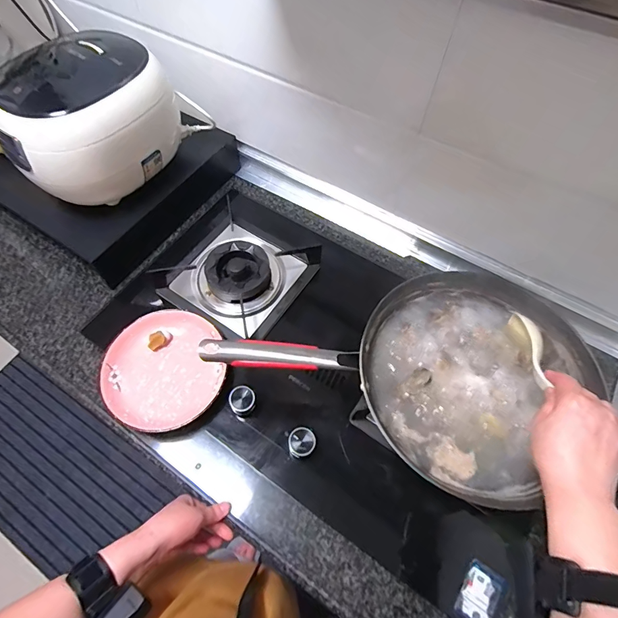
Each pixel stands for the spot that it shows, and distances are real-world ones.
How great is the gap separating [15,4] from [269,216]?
28.22 inches

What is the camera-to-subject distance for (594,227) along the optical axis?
745mm

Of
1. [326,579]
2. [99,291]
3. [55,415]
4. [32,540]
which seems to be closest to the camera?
[326,579]

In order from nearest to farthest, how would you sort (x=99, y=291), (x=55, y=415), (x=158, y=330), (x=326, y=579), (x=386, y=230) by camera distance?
(x=326, y=579)
(x=158, y=330)
(x=99, y=291)
(x=386, y=230)
(x=55, y=415)

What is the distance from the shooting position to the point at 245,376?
729mm

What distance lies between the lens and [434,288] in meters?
0.611

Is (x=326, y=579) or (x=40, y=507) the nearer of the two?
(x=326, y=579)

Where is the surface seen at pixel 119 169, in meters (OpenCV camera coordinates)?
(-0.327, -0.241, 0.643)

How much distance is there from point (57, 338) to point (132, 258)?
0.650 feet

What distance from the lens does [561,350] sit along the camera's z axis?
1.900 feet

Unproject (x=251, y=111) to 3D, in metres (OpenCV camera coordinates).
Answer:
(-0.122, -0.415, 0.792)

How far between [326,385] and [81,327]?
1.566 ft

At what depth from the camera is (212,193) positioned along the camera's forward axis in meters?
0.862

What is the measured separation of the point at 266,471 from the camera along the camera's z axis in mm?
590

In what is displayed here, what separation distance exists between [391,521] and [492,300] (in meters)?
0.489

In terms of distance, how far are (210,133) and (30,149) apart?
0.333 meters

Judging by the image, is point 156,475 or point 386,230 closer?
point 386,230

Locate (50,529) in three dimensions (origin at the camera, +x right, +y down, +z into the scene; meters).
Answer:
(-0.889, 0.754, 1.338)

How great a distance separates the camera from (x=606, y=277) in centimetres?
75.1

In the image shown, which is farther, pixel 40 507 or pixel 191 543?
pixel 40 507

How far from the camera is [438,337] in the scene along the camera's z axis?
0.581 m

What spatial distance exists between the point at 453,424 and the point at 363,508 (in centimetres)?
39.4

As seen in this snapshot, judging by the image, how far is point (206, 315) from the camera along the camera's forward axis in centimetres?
73.7
